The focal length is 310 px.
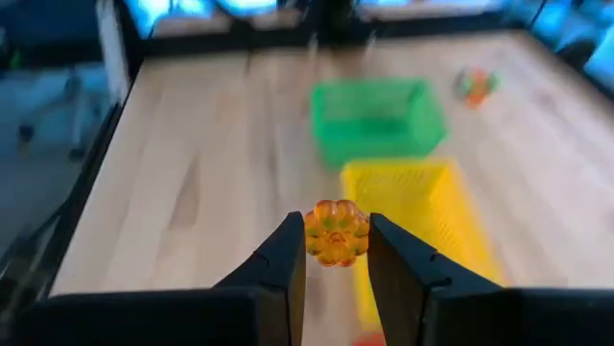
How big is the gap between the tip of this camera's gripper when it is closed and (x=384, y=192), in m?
0.241

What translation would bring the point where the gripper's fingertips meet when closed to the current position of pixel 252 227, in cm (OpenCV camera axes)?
(-7.7, 4.1, 23.1)

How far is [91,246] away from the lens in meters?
0.326

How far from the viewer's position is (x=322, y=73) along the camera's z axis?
1.749 feet

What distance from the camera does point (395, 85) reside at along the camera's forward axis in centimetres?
41.3

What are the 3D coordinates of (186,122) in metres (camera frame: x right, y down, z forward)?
(-0.185, -0.073, 0.453)

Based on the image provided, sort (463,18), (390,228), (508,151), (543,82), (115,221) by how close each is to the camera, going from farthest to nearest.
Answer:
(463,18) → (543,82) → (508,151) → (115,221) → (390,228)

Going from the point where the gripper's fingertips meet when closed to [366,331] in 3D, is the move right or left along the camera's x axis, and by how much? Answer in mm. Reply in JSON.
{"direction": "right", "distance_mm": 36}

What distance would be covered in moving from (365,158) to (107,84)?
42.9 cm

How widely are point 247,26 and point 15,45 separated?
414 millimetres

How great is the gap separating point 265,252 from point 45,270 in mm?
353

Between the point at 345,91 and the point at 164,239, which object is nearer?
the point at 164,239

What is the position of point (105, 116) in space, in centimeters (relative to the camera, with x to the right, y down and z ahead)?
(-31.4, -8.4, 46.5)

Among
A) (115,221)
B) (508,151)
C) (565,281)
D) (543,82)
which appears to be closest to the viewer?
(565,281)

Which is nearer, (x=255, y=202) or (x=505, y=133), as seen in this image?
(x=255, y=202)

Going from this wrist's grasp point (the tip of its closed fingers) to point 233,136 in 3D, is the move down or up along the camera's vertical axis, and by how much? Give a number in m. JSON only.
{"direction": "up", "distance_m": 0.068}

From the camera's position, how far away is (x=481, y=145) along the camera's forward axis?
0.420 m

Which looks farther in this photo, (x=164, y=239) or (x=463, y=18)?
(x=463, y=18)

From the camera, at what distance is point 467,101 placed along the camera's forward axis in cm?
48.2

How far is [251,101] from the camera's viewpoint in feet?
1.590

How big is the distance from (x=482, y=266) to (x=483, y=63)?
435mm

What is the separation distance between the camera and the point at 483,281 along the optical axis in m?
0.062

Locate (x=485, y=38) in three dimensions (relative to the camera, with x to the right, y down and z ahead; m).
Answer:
(0.341, -0.264, 0.609)

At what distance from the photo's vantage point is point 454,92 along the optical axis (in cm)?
49.7

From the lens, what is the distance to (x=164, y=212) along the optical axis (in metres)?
0.353

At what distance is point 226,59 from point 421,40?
0.374m

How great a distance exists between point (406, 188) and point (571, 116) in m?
0.323
